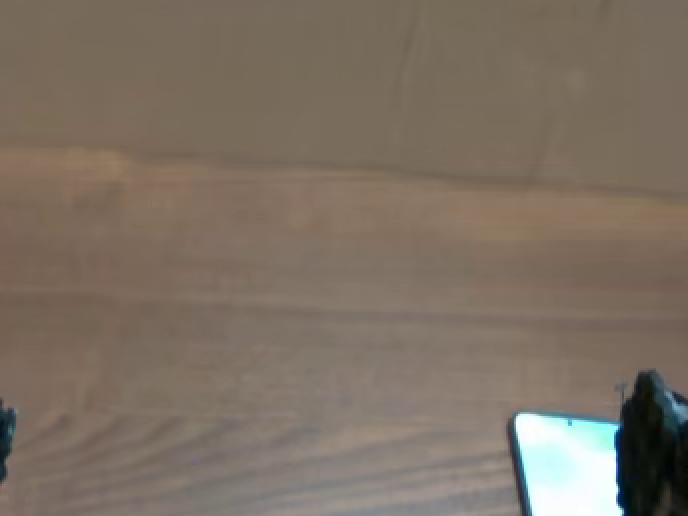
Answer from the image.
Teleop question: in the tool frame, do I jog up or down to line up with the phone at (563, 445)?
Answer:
down
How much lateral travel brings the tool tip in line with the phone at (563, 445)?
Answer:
right: 14.7 centimeters
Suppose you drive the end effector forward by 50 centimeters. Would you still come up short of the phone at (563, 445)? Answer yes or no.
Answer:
no
